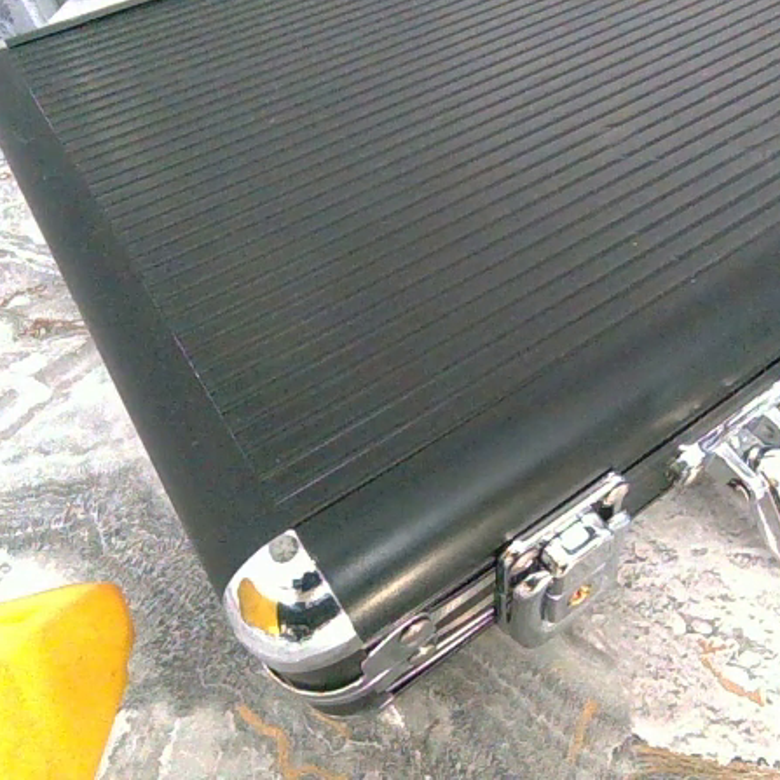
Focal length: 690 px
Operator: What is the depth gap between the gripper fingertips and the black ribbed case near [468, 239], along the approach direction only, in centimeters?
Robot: about 6.4 cm
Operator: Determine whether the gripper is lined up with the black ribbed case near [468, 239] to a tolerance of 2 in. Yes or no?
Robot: yes
